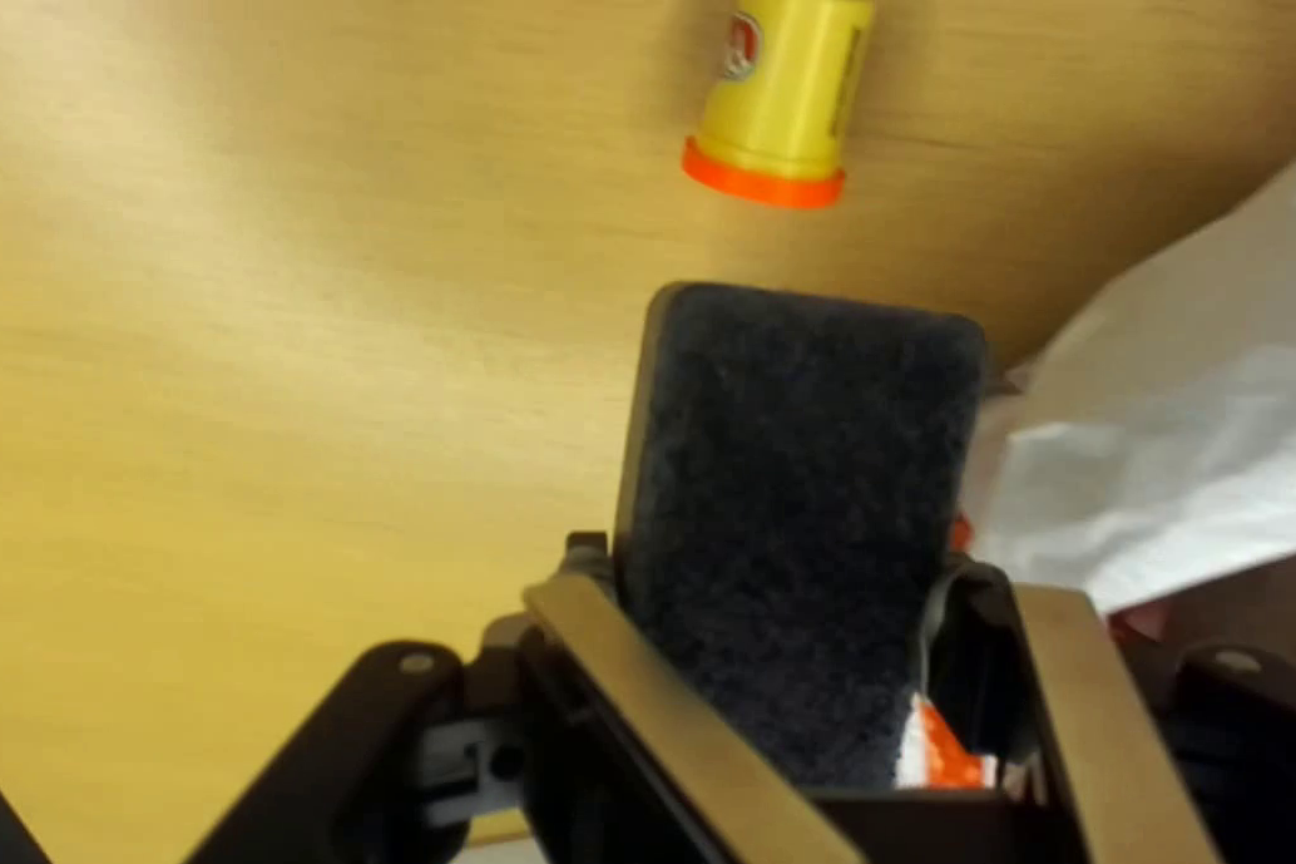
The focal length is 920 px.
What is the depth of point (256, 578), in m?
0.489
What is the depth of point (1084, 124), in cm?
29.4
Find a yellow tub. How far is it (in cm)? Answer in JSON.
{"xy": [785, 89], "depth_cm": 25.7}
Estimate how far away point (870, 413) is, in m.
0.140
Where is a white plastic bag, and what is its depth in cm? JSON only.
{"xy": [1211, 415], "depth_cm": 21.5}
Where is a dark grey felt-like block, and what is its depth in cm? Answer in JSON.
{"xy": [807, 475], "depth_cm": 14.1}
